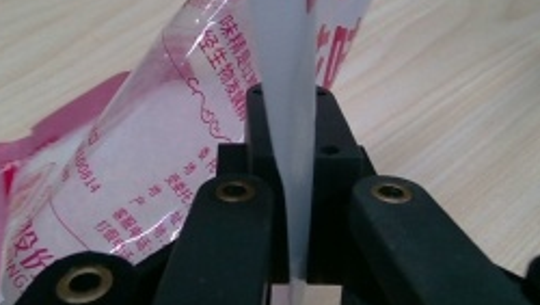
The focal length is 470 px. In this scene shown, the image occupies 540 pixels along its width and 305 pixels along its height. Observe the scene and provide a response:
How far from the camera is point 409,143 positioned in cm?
21.2

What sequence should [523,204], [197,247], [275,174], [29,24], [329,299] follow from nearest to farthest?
[197,247] → [275,174] → [329,299] → [523,204] → [29,24]

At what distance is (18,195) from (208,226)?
14.1cm

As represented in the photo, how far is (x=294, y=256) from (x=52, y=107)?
0.163 meters

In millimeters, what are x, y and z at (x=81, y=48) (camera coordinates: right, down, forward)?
(-94, -52, 225)

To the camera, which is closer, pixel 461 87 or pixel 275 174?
pixel 275 174

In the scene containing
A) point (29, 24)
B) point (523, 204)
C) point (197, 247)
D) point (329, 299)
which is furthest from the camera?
point (29, 24)

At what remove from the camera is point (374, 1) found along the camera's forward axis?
0.265 m

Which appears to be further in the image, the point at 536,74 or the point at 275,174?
the point at 536,74

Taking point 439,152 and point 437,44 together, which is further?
point 437,44

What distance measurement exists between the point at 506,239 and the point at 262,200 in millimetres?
153

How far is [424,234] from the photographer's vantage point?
6.6 centimetres

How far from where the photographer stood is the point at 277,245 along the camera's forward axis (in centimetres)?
8.1

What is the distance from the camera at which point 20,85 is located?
21.0 centimetres

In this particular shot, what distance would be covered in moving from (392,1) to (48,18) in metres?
0.189

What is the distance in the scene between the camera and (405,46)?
0.246 m

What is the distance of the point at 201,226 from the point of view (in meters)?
0.067

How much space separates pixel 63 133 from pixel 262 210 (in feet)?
0.489

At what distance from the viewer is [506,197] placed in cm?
20.1

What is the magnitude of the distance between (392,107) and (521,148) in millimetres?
60

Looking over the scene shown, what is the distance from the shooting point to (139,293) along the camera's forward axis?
61 millimetres

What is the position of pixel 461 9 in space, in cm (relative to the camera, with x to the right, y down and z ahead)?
(11.0, -8.2, 26.8)

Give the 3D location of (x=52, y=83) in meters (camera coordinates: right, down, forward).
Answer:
(-0.101, -0.032, 0.212)
